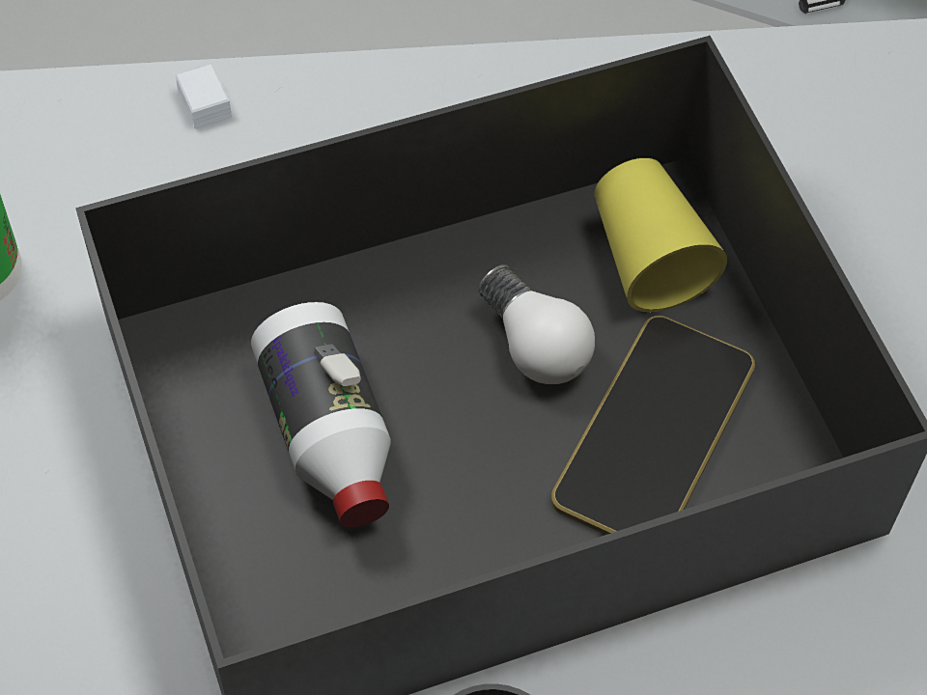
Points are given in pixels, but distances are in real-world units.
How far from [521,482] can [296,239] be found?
21.1 centimetres

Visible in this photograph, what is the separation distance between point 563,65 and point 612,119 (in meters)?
0.125

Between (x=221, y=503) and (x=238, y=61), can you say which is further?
(x=238, y=61)

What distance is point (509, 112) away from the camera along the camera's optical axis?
113.7 centimetres

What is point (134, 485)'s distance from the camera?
3.657 feet

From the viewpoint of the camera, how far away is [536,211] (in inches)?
48.10

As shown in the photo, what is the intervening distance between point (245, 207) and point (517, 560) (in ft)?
0.877

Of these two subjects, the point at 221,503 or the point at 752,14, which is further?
the point at 752,14

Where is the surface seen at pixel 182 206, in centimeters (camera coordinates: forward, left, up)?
(110.1, 16.6, 8.4)

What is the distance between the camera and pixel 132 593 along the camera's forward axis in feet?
3.535

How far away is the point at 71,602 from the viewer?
1.074 meters

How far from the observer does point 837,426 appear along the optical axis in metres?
1.123

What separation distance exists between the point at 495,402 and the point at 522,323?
55 mm

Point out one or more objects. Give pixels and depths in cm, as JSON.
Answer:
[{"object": "cup", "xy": [654, 234], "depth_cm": 113.6}, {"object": "phone", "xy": [653, 428], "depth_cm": 112.7}]

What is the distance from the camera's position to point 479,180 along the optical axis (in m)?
1.185

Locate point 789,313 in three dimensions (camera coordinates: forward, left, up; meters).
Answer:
(1.146, -0.200, 0.021)

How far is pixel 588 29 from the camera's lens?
229.7cm

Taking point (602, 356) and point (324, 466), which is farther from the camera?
point (602, 356)
